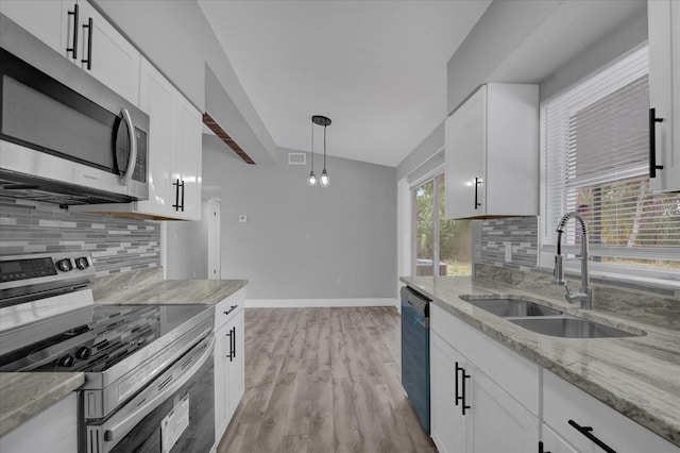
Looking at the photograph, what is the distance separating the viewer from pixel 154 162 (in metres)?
1.68

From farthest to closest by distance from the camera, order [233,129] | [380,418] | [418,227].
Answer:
[418,227], [233,129], [380,418]

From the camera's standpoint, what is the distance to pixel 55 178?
103 centimetres

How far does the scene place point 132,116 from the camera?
4.73 feet

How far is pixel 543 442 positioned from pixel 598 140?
1.51 meters

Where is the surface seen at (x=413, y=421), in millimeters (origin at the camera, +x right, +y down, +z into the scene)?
(499, 1317, 2184)

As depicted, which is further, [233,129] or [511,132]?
[233,129]

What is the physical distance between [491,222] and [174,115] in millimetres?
2339

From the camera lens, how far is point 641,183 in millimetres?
1438

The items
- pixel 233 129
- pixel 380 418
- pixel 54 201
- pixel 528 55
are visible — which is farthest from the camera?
pixel 233 129

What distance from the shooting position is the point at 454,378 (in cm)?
160

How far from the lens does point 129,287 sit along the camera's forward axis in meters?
2.03

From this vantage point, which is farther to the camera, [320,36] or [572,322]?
[320,36]

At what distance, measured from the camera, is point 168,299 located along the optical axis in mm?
1746

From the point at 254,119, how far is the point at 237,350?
2.76 meters

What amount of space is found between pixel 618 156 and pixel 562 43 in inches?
25.0

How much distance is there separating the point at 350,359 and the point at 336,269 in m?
2.50

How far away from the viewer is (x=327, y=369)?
3033 mm

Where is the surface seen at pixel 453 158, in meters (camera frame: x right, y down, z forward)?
(0.85, -0.51, 2.43)

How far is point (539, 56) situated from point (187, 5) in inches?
84.0

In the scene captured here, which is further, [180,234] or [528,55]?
[180,234]

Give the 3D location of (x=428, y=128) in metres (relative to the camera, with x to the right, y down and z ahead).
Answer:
(1.04, -1.15, 3.79)

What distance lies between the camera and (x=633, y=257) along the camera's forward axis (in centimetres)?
144
